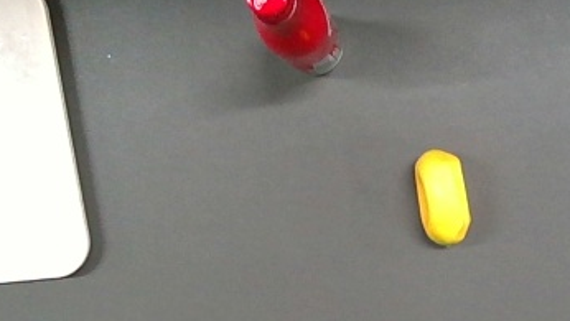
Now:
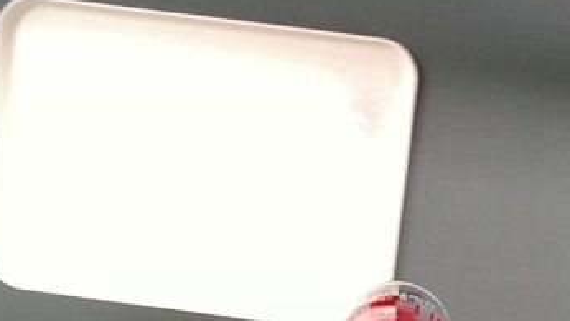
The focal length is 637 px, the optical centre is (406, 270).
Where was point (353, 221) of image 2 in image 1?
[35, 165]
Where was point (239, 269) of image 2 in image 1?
out of view
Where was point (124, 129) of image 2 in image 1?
out of view
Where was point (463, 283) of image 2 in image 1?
[160, 202]
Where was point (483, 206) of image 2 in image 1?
[156, 120]
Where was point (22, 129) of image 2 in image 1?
out of view
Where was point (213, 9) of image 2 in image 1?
out of view
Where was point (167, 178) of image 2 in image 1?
out of view
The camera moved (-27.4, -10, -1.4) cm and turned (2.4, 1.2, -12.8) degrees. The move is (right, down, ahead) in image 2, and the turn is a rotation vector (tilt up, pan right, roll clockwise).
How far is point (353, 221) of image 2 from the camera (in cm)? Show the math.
Match in image 1: (35, 165)
Lens distortion: small
Without the rotation = (35, 165) rotated by (-2.4, -1.2, 12.8) degrees = (50, 110)
Disparity in x = 50 − 353 = -303 px
Pixels from centre = 50 − 406 = -356 px
Depth = (focal length × move right − pixels from centre × move ahead) ÷ disparity = (637 × (-27.4) − (-356) × (-1.4)) ÷ (-303) = (-17453.8 − 498.4) ÷ (-303) = -17952.2 ÷ (-303) = 59.2 cm
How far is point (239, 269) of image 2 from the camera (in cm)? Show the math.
Match in image 1: out of view, so can't triangulate
Depth ≈ 59.3 cm
